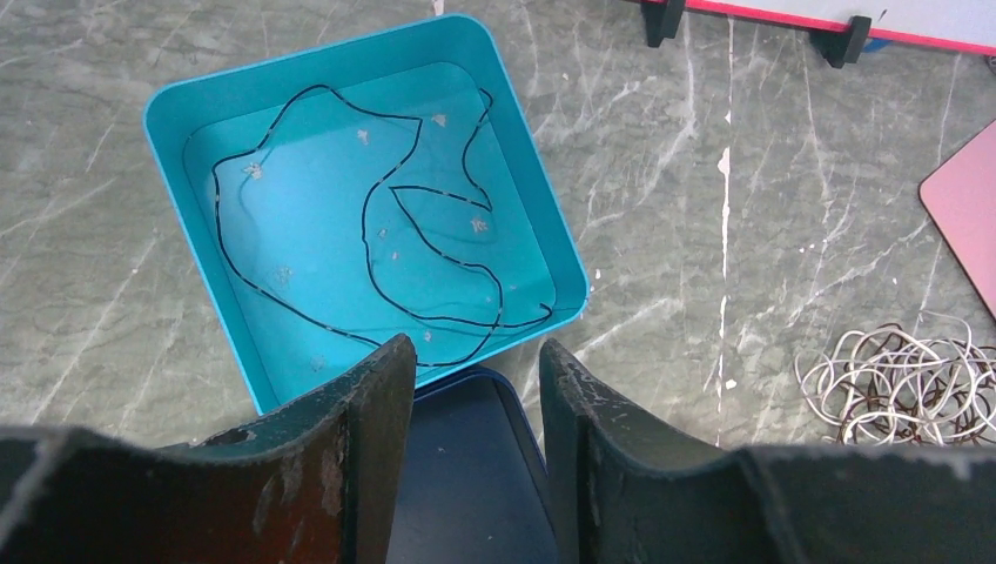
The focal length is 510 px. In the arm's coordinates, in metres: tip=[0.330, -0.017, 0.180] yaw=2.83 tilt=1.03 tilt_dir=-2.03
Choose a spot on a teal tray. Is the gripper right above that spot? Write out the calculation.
Teal tray: at (347, 155)
Going straight down, the gripper lands at: (418, 345)
Gap right in the picture ≈ -0.049 m
Gap up in the picture ≈ 0.116 m
Picture right, in the arm's axes = (cos(yaw), sin(yaw)) = (cos(2.83), sin(2.83)) = (-0.952, 0.307)
Picture up, in the arm's axes = (-sin(yaw), cos(yaw)) = (-0.307, -0.952)
Move = gap right × picture right + gap up × picture up = -0.049 × (-0.952, 0.307) + 0.116 × (-0.307, -0.952) = (0.011, -0.125) m
Target = tip + move = (0.330, -0.017) + (0.011, -0.125) = (0.341, -0.142) m
Distance to move = √(0.011² + (-0.125)²) = 0.125 m
Lined up (within 0.02 m)? 0.125 ≥ 0.02, so no
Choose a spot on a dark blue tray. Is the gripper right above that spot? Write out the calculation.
Dark blue tray: at (471, 519)
Going straight down, the gripper lands at: (418, 345)
Gap right in the picture ≈ 0.036 m
Gap up in the picture ≈ -0.106 m
Picture right, in the arm's axes = (cos(yaw), sin(yaw)) = (cos(2.83), sin(2.83)) = (-0.952, 0.307)
Picture up, in the arm's axes = (-sin(yaw), cos(yaw)) = (-0.307, -0.952)
Move = gap right × picture right + gap up × picture up = 0.036 × (-0.952, 0.307) + (-0.106) × (-0.307, -0.952) = (-0.002, 0.112) m
Target = tip + move = (0.330, -0.017) + (-0.002, 0.112) = (0.328, 0.095) m
Distance to move = √((-0.002)² + 0.112²) = 0.112 m
Lined up (within 0.02 m)? 0.112 ≥ 0.02, so no
